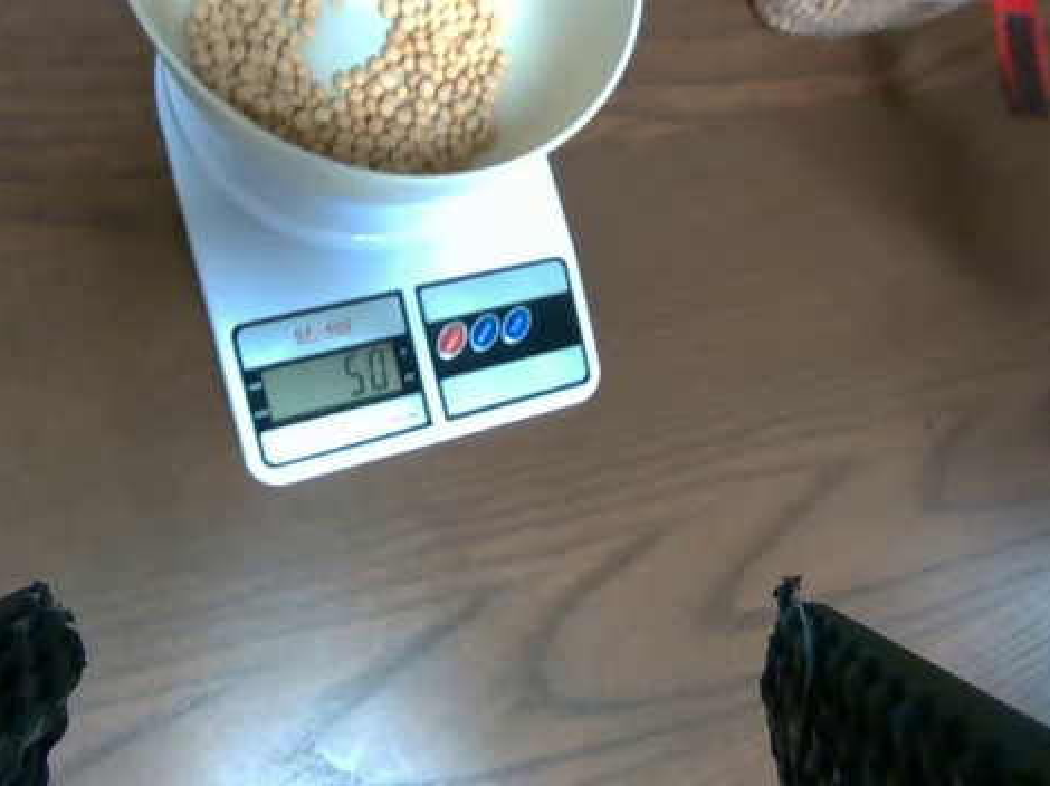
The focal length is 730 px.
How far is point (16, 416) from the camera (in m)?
0.264
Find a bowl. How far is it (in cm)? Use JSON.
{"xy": [568, 18], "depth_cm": 25.9}
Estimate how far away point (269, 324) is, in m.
0.272
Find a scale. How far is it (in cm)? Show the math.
Pixel: (401, 318)
Opposite edges: (200, 278), (556, 189)
Size in pixels = √((556 − 200)² + (278 − 189)²) = 367 px
Real size ≈ 15.0 cm
Depth = focal length × real size ÷ size in pixels = 730 × 15.0 ÷ 367 = 29.8 cm
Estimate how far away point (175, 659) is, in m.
0.267
